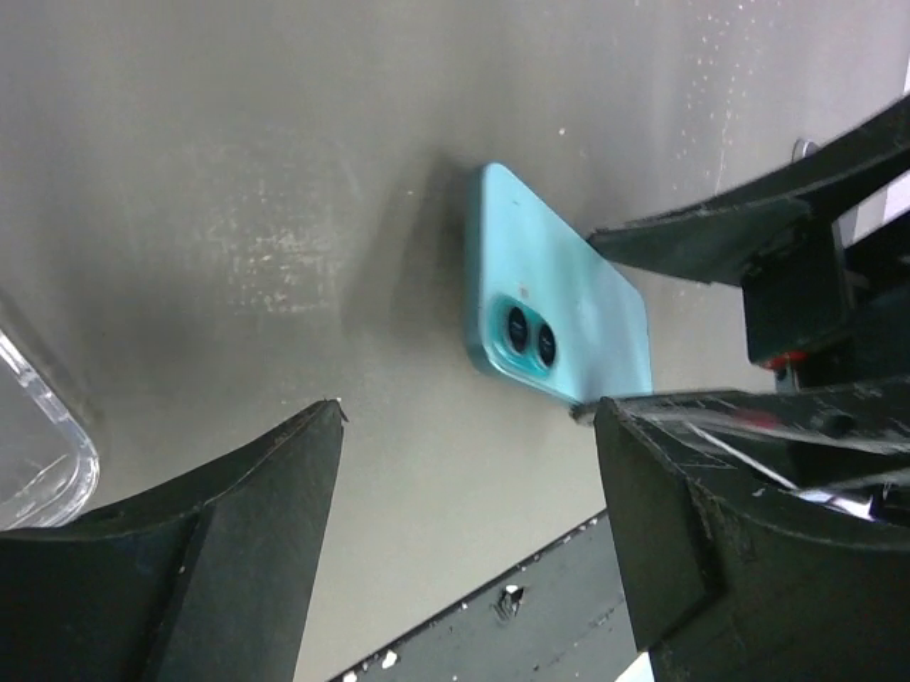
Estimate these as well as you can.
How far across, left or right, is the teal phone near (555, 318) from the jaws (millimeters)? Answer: right: 30 millimeters
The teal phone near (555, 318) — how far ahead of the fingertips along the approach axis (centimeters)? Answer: ~4.7 centimeters
